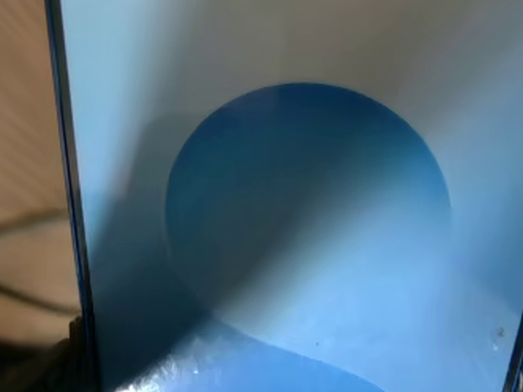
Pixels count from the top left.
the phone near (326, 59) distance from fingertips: 0.058 m.
